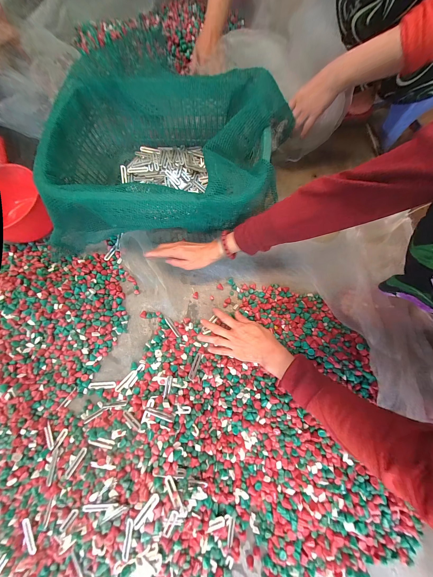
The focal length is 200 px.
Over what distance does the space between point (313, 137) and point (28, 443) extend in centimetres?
95.3

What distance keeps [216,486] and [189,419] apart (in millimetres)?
139

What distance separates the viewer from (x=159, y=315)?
485 millimetres

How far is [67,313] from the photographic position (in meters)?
0.456

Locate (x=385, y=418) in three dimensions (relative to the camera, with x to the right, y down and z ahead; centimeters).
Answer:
(21.5, 16.6, 26.1)

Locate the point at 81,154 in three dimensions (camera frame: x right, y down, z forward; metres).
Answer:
(-0.327, -0.326, 0.498)

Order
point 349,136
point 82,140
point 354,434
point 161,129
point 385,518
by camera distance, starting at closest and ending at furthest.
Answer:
point 354,434 < point 385,518 < point 82,140 < point 161,129 < point 349,136

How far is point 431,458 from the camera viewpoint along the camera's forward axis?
21.2 cm

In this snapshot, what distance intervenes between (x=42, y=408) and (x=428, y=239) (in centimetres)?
69.0

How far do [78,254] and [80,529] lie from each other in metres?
0.548

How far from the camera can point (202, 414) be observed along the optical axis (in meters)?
0.407

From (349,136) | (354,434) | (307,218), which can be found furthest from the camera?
(349,136)

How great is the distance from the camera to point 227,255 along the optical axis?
16.21 inches

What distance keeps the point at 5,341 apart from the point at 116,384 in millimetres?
252

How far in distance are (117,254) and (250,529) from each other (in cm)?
64.6

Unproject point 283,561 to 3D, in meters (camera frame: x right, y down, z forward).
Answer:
(0.120, 0.490, 0.368)

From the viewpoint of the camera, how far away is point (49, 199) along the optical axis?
389 mm

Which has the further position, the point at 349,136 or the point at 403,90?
the point at 349,136

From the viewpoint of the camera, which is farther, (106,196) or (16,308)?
(16,308)

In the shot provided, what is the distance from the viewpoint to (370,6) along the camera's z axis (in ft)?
1.330

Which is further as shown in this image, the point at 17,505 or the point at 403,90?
the point at 403,90

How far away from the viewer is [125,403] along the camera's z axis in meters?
0.428

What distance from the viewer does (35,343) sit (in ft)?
1.485
